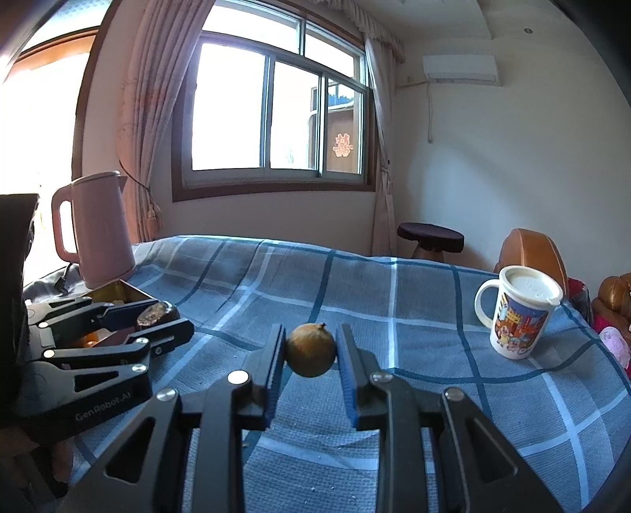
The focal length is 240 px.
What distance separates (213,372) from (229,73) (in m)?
1.62

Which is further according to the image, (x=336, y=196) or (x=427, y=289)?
(x=336, y=196)

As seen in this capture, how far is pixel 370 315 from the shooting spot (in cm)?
32.2

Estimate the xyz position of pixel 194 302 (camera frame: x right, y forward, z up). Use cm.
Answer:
(-17.7, 34.4, -5.0)

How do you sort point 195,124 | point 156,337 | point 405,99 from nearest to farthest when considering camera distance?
point 156,337, point 195,124, point 405,99

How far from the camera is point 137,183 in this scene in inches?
32.56

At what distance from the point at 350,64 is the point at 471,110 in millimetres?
1301

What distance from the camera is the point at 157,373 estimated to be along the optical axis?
7.69 inches

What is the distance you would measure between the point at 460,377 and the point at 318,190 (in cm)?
173.7

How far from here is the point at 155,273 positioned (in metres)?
0.41

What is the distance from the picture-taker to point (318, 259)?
38.9 cm

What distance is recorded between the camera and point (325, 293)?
13.97 inches

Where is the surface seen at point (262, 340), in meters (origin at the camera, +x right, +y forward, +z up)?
(-0.054, 0.269, -0.082)

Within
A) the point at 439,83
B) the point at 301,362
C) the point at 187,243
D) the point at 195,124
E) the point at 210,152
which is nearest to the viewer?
the point at 301,362

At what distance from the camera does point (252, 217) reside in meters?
1.45

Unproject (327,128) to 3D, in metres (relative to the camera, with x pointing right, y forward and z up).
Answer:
(0.154, 1.708, 1.145)

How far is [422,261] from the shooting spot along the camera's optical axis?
0.36 m

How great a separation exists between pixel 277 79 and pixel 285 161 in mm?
648

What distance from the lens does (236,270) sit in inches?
15.78

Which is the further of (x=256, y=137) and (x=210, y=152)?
(x=256, y=137)

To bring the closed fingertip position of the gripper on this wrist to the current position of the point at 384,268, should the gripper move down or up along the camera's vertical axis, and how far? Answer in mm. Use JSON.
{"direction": "up", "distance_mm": 40}

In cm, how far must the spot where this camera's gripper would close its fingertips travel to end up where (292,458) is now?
10.1

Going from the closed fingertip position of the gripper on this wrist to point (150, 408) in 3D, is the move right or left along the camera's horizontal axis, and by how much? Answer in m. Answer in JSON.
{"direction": "left", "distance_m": 0.052}

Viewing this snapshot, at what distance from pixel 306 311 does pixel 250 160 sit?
139.1 cm

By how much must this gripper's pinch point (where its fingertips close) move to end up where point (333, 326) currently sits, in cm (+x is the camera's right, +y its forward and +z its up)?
(3.1, 16.7, -3.5)

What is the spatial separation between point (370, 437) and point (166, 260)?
18.38 inches

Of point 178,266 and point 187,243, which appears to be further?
point 187,243
